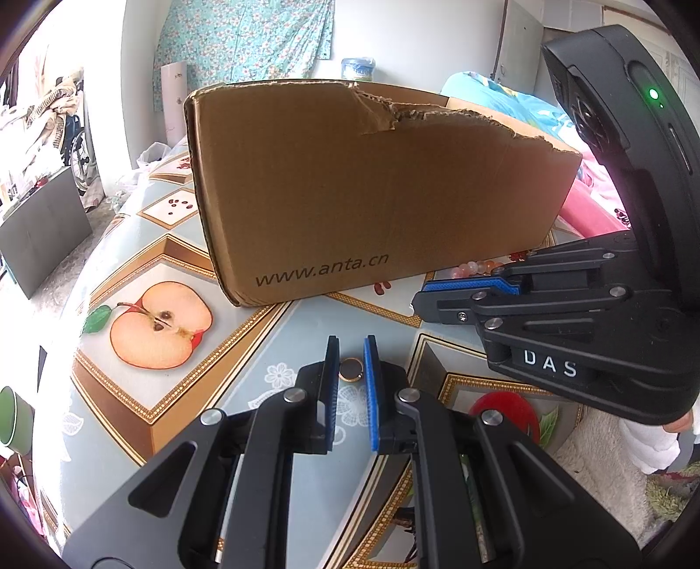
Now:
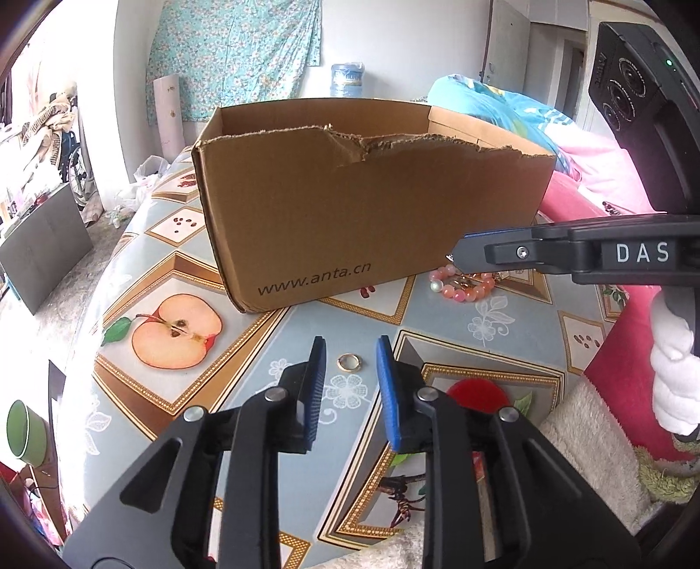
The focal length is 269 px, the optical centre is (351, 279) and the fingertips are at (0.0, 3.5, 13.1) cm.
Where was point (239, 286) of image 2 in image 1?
[233, 273]
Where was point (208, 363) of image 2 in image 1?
[193, 364]
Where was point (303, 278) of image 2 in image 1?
[310, 267]
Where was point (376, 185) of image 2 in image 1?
[403, 161]
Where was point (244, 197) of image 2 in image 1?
[245, 161]
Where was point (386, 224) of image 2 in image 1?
[410, 209]
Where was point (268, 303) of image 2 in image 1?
[267, 296]
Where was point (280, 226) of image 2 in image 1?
[287, 201]
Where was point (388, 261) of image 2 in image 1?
[408, 253]
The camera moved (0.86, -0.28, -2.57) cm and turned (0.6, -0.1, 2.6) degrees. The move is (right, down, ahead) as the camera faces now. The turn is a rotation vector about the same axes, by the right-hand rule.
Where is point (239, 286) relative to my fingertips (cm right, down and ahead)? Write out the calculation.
Match in image 1: (233, 273)
Lens distortion: small
With the camera's turn undone = (233, 273) rotated by (-0.6, 0.1, -2.6) degrees = (233, 281)
Disparity in x = 233 − 239 = -6 px, too small to triangulate
Estimated depth ≈ 15.1 cm
Right of the camera ≈ -6.7 cm
Down from the camera ≈ 0.4 cm
From the fingertips = (right, down, depth) − fingertips = (-6.7, 0.4, 15.1) − (0.0, 3.5, 13.1) = (-6.7, -3.1, 2.0) cm
Between the fingers? no
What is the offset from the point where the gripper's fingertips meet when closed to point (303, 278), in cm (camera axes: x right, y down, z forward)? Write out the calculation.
Match in image 1: (310, 267)
Lens distortion: small
With the camera's turn undone = (310, 267) rotated by (-0.6, 0.1, -2.6) degrees = (310, 272)
Disparity in x = 310 − 303 = 7 px, too small to triangulate
Estimated depth ≈ 16.7 cm
Right of the camera = (x − centre x) × depth ÷ focal length = (303 − 351) × 16.7 ÷ 269 = -3.0 cm
Down from the camera = (y − centre y) × depth ÷ focal length = (278 − 279) × 16.7 ÷ 269 = -0.1 cm
From the fingertips = (right, down, depth) − fingertips = (-3.0, -0.1, 16.7) − (0.0, 3.5, 13.1) = (-3.0, -3.6, 3.6) cm
Between the fingers? no
